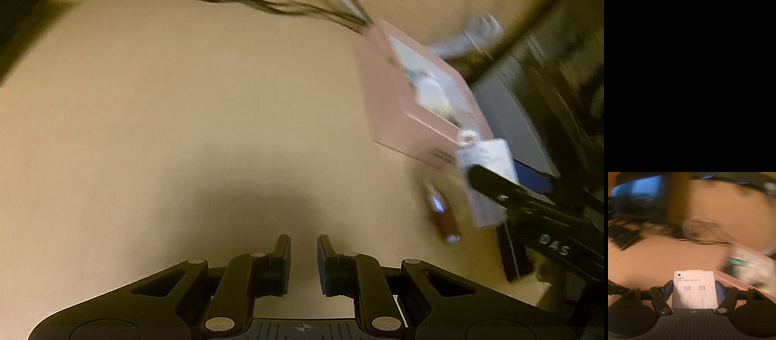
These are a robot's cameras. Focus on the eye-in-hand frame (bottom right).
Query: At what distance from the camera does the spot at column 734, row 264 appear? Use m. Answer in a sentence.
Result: The estimated depth of the spot at column 734, row 264 from the camera is 0.297 m.
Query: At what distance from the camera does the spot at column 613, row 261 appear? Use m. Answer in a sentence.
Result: The estimated depth of the spot at column 613, row 261 from the camera is 0.277 m.
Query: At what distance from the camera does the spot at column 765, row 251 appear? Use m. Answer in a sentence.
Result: The estimated depth of the spot at column 765, row 251 from the camera is 0.319 m.
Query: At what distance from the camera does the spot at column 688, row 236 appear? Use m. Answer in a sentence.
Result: The estimated depth of the spot at column 688, row 236 from the camera is 0.451 m.
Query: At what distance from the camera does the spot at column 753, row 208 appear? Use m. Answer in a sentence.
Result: The estimated depth of the spot at column 753, row 208 from the camera is 0.297 m.
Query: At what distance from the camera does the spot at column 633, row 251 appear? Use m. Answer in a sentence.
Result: The estimated depth of the spot at column 633, row 251 from the camera is 0.333 m.
